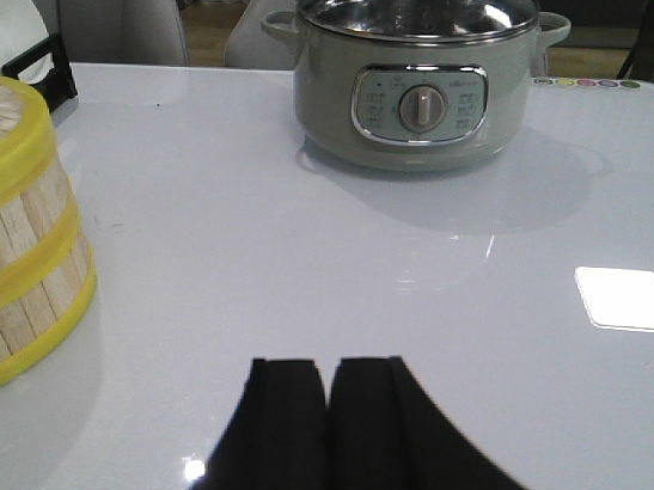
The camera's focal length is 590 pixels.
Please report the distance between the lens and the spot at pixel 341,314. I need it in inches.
That's 16.8 in.
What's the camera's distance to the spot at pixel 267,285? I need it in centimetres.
It's 45.6 cm away.
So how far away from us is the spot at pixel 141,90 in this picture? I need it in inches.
Looks like 30.2 in.
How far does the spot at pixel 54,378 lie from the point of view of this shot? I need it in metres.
0.381 m, roughly.
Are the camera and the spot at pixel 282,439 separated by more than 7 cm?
yes
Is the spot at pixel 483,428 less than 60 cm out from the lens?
yes
